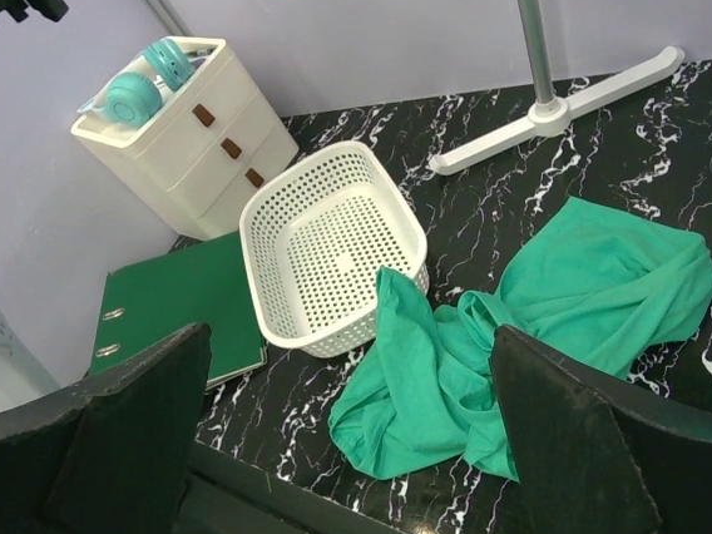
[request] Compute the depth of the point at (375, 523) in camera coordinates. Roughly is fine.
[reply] I'd say 20 inches.
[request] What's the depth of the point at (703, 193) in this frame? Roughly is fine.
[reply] 22 inches, roughly.
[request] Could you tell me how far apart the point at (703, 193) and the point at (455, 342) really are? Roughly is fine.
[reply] It's about 13 inches.
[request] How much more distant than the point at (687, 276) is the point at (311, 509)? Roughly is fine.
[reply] Around 3 inches, I think.
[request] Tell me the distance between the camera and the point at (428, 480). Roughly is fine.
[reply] It's roughly 20 inches from the lens.
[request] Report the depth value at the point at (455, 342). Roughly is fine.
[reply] Looks like 21 inches.
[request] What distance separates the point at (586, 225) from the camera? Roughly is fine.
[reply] Approximately 23 inches.
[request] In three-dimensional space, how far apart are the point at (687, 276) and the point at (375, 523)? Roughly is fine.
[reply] Best guess: 15 inches.
